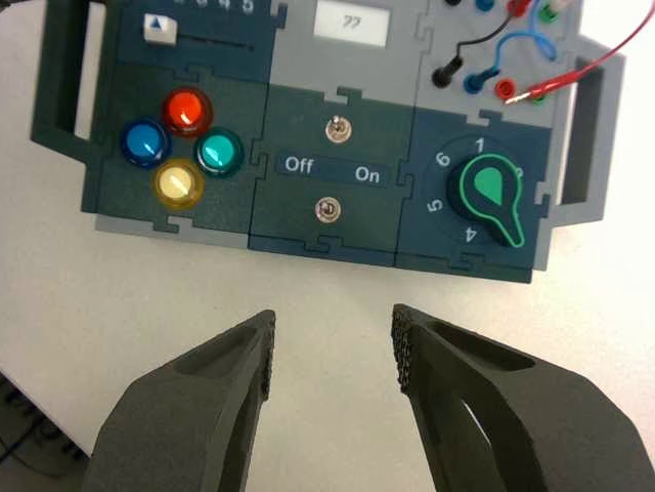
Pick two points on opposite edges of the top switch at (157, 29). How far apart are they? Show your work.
True size ≈ 2.0 cm
Opposite edges: (144, 28), (177, 31)
Size in pixels = √((177 - 144)² + (31 - 28)²) = 33 px
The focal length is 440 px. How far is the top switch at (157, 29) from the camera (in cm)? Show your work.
Distance from the camera = focal length × true size / size in pixels = 440 × 2.0 / 33 = 26.7 cm
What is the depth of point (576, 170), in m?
0.31
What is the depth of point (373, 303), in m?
0.35
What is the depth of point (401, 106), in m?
0.29
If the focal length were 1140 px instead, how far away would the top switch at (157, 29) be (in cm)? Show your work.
Distance from the camera = focal length × true size / size in pixels = 1140 × 2.0 / 33 = 69.1 cm
